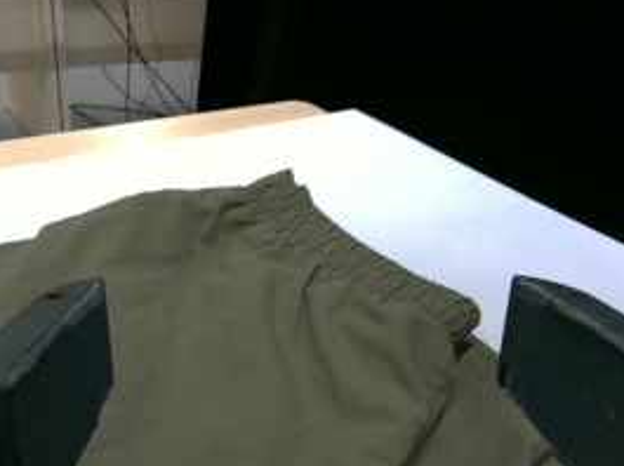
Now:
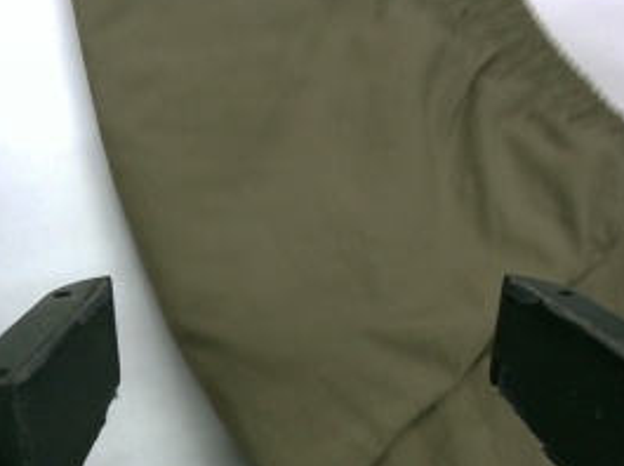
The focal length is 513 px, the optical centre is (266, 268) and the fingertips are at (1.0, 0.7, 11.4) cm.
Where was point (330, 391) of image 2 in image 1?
out of view
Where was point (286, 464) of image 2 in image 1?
out of view
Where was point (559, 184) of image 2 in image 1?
[387, 352]
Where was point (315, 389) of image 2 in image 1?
out of view
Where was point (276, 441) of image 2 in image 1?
out of view
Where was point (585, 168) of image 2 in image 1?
[401, 333]
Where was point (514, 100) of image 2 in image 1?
[339, 295]
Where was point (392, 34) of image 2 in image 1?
[233, 276]
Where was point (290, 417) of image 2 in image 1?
out of view
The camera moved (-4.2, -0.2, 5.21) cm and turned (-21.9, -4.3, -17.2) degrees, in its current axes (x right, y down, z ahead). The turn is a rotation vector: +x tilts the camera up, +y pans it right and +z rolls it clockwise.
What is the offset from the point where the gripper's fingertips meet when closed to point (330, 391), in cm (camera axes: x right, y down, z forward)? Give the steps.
Match in image 1: out of view, so can't triangulate
Estimated depth ≈ 16.7 cm
Right of the camera = (x - centre x) · depth / focal length = (330 - 266) · 16.7 / 513 = 2.1 cm
Down from the camera = (y - centre y) · depth / focal length = (391 - 268) · 16.7 / 513 = 4.0 cm
Offset = (right, down, depth) - fingertips = (2.1, 4.0, 16.7) - (1.0, 0.7, 11.4) = (1.1, 3.3, 5.3) cm
Would closing now pinch that exact spot? no
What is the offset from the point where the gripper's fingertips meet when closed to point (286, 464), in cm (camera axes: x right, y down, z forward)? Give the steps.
Match in image 1: out of view, so can't triangulate
Estimated depth ≈ 15.1 cm
Right of the camera = (x - centre x) · depth / focal length = (286 - 266) · 15.1 / 513 = 0.6 cm
Down from the camera = (y - centre y) · depth / focal length = (464 - 268) · 15.1 / 513 = 5.8 cm
Offset = (right, down, depth) - fingertips = (0.6, 5.8, 15.1) - (1.0, 0.7, 11.4) = (-0.4, 5.1, 3.7) cm
Would closing now pinch that exact spot? no
